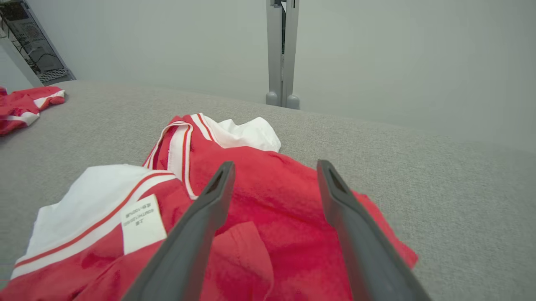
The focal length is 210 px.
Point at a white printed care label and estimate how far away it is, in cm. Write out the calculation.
Location: (144, 231)
Opposite edges: (122, 231), (160, 216)
Size in pixels = √((160 - 122)² + (231 - 216)²) = 41 px
True size ≈ 2.7 cm
Distance = focal length · true size / size in pixels = 210 · 2.7 / 41 = 13.8 cm
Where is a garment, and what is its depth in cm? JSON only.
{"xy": [38, 98], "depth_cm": 36.7}
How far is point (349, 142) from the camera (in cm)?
28.1
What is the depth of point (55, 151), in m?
0.27
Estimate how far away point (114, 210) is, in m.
0.16
